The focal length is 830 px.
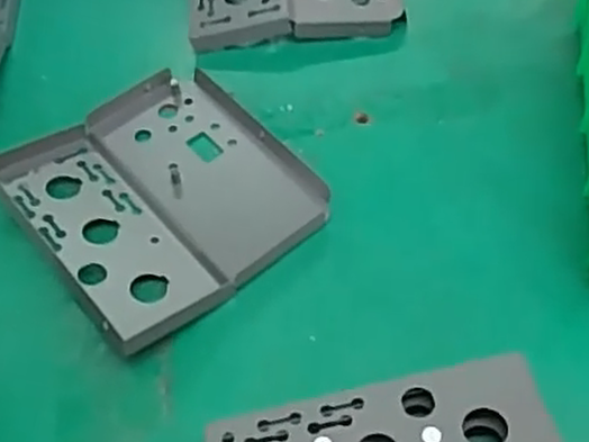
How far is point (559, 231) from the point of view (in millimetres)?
465

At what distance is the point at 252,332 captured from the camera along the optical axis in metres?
0.45

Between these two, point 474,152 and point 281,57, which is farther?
point 281,57

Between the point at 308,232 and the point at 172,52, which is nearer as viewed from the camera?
the point at 308,232

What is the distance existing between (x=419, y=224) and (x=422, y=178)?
31mm

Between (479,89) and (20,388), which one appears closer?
(20,388)

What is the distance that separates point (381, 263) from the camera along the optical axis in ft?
1.53

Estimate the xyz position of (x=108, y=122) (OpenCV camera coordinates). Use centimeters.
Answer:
(-12.0, -6.4, 53.2)

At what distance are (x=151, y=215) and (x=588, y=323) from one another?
0.25 metres

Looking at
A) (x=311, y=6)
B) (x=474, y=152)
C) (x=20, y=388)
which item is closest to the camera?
(x=20, y=388)

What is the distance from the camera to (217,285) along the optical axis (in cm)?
45.8

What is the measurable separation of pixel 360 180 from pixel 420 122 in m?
0.06

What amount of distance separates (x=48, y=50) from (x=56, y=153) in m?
0.10

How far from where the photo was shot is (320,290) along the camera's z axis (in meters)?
0.46

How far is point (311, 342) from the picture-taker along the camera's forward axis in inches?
17.48

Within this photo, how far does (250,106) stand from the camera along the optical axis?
0.53 metres

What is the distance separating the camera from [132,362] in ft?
1.46

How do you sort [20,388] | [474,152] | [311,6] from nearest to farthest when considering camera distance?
1. [20,388]
2. [474,152]
3. [311,6]

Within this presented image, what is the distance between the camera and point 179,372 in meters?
0.44

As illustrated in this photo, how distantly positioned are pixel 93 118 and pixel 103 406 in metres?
0.19

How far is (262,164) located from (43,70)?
18.0 centimetres

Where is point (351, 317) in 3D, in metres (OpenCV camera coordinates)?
(0.031, 0.052, 0.452)

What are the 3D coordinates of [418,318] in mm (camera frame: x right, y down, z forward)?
(68, 53, 453)
